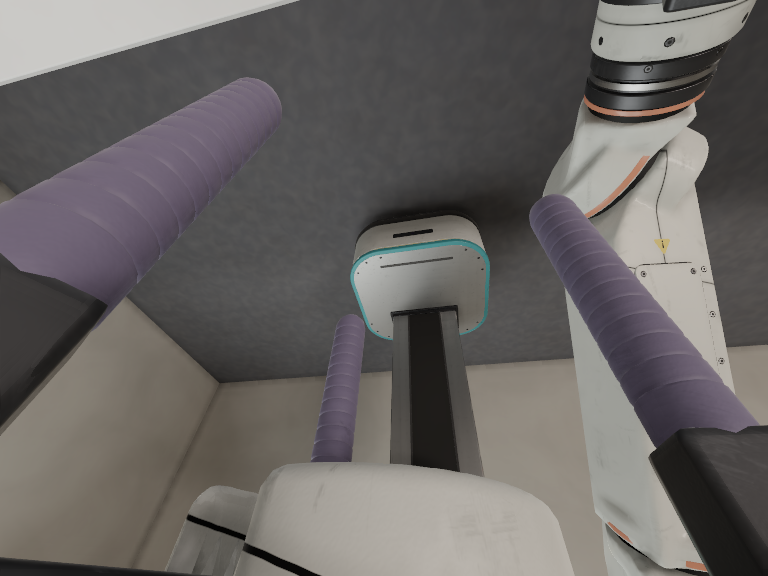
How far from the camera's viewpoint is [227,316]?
5.528 feet

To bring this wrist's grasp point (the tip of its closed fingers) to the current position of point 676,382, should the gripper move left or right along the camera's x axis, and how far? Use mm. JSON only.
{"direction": "right", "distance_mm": 57}

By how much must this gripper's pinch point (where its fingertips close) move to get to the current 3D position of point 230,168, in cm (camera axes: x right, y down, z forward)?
(-3.8, 0.0, -6.8)

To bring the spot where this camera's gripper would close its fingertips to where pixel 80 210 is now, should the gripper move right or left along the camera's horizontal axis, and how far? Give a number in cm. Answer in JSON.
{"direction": "left", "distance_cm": 4.2}

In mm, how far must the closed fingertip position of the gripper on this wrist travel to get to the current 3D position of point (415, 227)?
968

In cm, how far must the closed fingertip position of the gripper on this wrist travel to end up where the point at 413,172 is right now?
103.5

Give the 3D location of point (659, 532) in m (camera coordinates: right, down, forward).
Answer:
(0.166, 0.147, 0.183)

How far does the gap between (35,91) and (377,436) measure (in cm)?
195.4

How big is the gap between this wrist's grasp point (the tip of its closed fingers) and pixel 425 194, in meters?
1.072

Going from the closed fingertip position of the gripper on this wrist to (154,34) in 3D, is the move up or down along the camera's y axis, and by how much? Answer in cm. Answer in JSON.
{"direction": "up", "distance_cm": 19.9}

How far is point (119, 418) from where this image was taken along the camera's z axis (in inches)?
59.32

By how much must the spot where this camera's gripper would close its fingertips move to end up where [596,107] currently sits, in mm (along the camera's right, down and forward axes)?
(135, -90, 58)

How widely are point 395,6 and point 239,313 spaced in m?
1.480

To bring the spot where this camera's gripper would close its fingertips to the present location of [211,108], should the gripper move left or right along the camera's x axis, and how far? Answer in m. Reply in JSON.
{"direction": "left", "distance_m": 0.042}

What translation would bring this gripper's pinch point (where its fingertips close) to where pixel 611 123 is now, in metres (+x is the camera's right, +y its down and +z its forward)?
(0.144, -0.079, 0.057)

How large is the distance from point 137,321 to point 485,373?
1.998m

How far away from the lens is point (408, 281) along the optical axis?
3.620 feet

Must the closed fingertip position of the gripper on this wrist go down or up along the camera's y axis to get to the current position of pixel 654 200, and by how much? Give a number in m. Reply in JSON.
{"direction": "up", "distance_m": 0.033}

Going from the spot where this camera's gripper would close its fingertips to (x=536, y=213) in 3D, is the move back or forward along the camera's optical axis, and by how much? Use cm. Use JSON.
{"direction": "back", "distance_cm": 2.1}

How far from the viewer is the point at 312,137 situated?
40.38 inches
